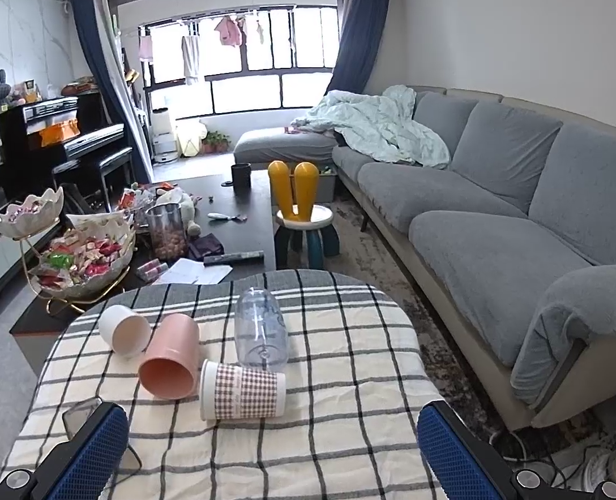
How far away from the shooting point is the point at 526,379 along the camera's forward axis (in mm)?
581

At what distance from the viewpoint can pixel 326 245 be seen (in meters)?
1.71

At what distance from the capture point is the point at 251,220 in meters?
1.17

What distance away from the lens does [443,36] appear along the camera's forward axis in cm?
230.2

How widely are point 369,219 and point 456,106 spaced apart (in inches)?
39.00

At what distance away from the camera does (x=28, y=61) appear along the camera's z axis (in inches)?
75.71

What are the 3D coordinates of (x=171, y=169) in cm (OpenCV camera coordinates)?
(-155.5, -97.6, 378.4)

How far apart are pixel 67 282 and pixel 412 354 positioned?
71.7 centimetres

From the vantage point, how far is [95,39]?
250.1 centimetres

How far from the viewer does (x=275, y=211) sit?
1.54 meters

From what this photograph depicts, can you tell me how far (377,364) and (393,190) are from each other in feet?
3.61

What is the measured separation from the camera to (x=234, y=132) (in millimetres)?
4651

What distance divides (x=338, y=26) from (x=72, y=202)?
3901mm

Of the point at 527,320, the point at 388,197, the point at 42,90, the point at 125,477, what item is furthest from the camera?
the point at 42,90

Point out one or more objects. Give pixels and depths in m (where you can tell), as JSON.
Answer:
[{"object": "smoky cup", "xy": [82, 414]}, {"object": "grey sofa", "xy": [551, 232], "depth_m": 1.121}, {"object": "paper cup", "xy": [243, 389], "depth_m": 0.346}]

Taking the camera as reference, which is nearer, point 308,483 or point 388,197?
point 308,483

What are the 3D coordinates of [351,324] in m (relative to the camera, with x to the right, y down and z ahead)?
(0.067, 0.113, 0.523)

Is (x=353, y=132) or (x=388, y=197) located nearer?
(x=388, y=197)
